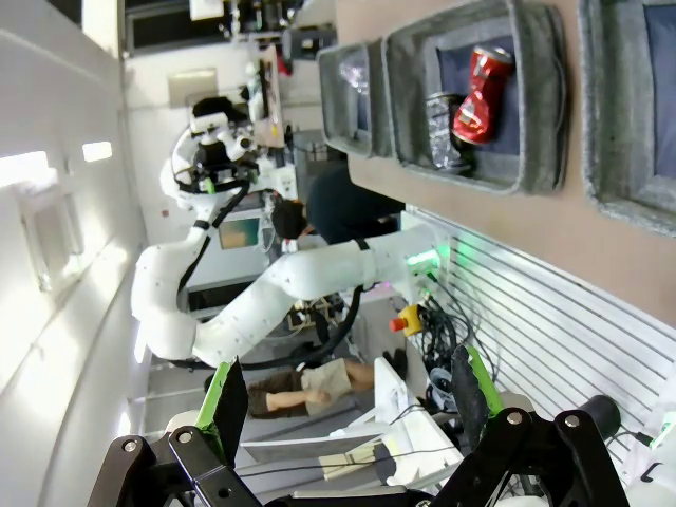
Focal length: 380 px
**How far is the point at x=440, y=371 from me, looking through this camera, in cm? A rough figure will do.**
around 94 centimetres

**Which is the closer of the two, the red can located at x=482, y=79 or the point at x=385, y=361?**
the red can located at x=482, y=79

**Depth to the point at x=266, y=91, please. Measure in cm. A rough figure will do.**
around 222 centimetres

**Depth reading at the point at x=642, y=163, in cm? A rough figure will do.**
around 26 centimetres

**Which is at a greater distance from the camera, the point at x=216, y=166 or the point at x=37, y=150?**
the point at x=37, y=150

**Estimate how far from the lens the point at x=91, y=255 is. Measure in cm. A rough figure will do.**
around 310 centimetres

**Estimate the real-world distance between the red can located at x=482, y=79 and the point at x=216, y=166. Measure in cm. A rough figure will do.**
around 57 centimetres

